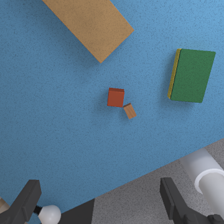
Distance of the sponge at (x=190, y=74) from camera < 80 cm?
Yes
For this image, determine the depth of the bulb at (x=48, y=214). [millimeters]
516 mm
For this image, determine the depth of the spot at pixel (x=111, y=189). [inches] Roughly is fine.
21 in
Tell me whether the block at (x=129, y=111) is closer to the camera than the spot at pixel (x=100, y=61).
No
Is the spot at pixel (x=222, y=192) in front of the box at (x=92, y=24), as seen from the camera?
No
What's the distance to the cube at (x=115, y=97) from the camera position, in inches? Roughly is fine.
16 in
